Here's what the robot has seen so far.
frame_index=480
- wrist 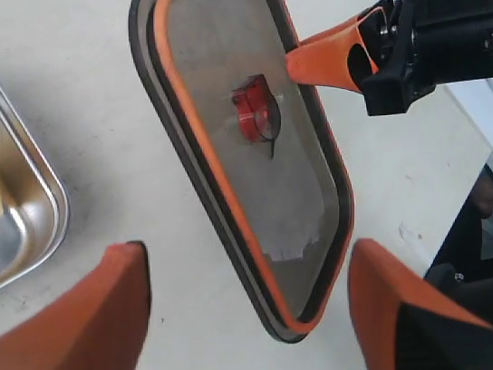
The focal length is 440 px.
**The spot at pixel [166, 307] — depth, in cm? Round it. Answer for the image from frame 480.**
34 centimeters

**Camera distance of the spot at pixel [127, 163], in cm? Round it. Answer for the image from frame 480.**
36 centimeters

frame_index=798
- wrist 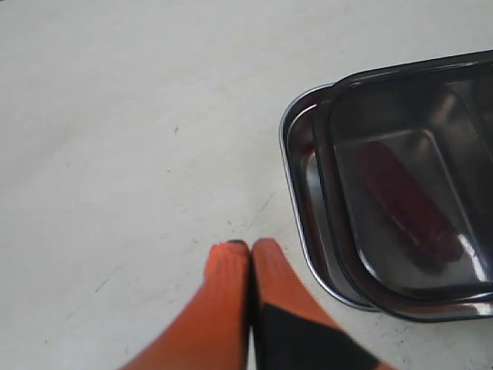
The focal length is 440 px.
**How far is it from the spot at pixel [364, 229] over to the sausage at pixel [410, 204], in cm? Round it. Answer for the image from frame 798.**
4 centimeters

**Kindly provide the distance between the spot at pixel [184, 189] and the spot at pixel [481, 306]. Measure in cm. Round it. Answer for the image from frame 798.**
21 centimeters

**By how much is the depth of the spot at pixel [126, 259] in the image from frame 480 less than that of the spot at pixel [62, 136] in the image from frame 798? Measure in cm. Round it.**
28 centimeters

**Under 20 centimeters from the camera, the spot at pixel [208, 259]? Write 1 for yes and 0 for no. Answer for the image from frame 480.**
0

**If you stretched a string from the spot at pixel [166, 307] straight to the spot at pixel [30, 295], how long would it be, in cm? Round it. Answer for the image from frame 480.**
9 centimeters

